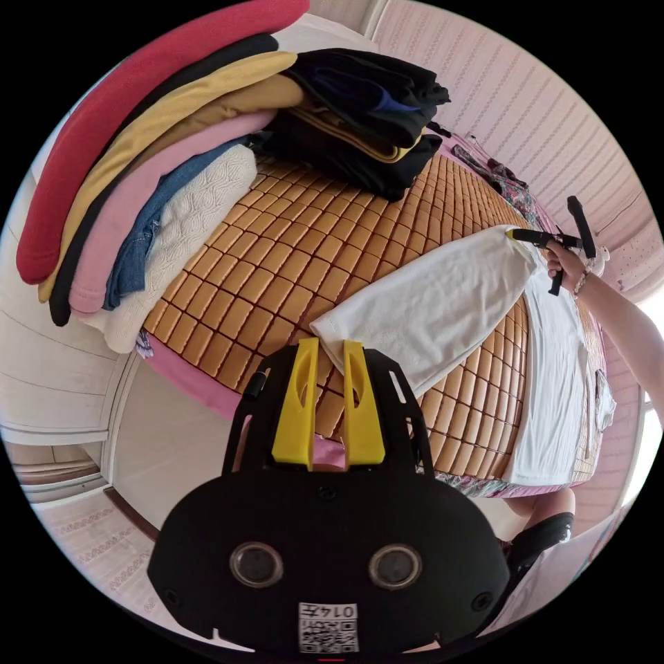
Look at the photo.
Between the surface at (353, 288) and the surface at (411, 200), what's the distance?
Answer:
9.8in
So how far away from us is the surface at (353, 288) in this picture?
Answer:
8.9in
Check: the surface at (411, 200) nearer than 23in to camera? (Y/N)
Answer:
Y
